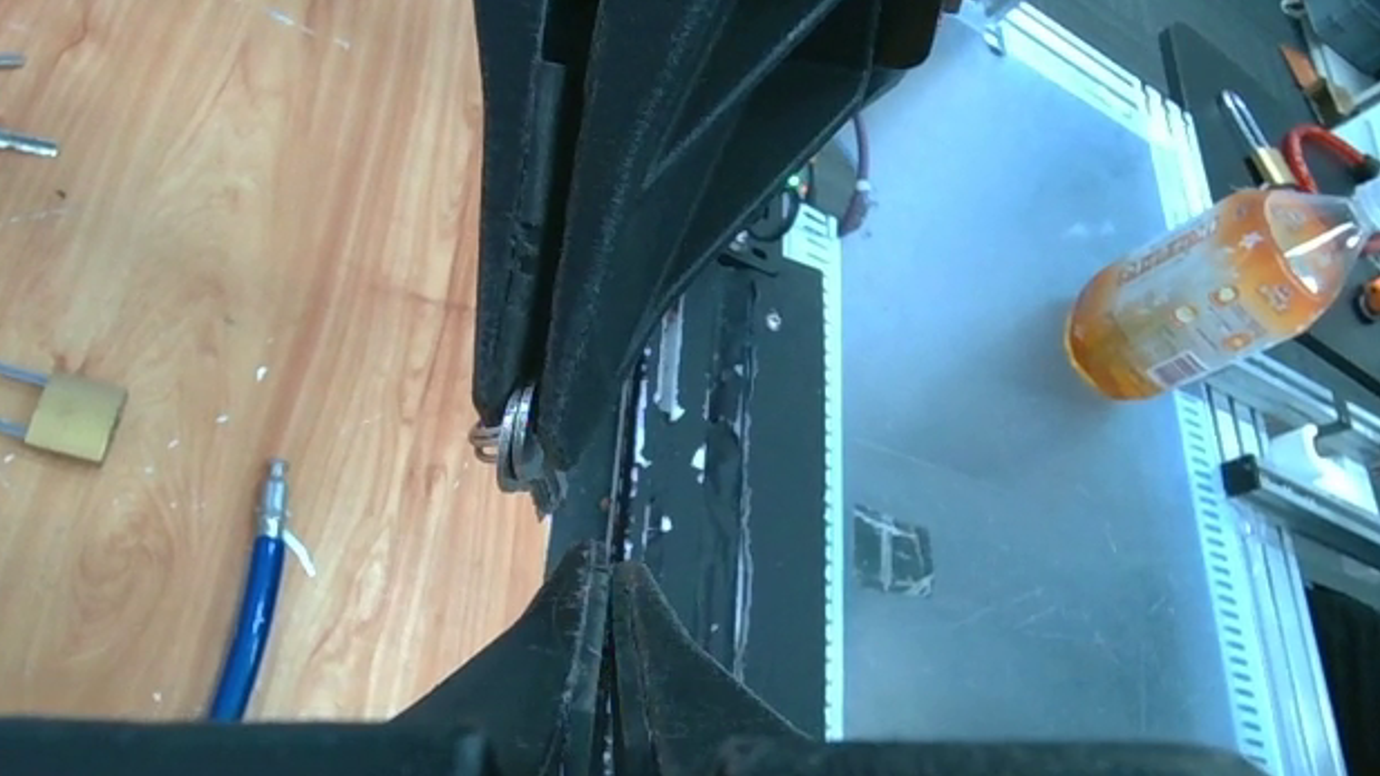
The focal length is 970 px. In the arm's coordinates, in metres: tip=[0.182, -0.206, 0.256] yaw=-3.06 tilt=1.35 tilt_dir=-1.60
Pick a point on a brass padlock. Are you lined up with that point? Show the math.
Brass padlock: at (68, 428)
Where the gripper would land if it went straight down: (306, 767)
Offset right in the image ≈ -0.104 m
Offset up in the image ≈ 0.107 m
Image right, in the arm's axes = (cos(yaw), sin(yaw)) = (cos(-3.06), sin(-3.06)) = (-0.997, -0.082)
Image up, in the arm's axes = (-sin(yaw), cos(yaw)) = (0.082, -0.997)
Move = offset right · image right + offset up · image up = -0.104 · (-0.997, -0.082) + 0.107 · (0.082, -0.997) = (0.112, -0.098) m
Goal = tip + move = (0.182, -0.206) + (0.112, -0.098) = (0.294, -0.304) m
Distance to move = √(0.112² + (-0.098)²) = 0.149 m
Lined up (within 0.02 m)? 0.149 ≥ 0.02, so no
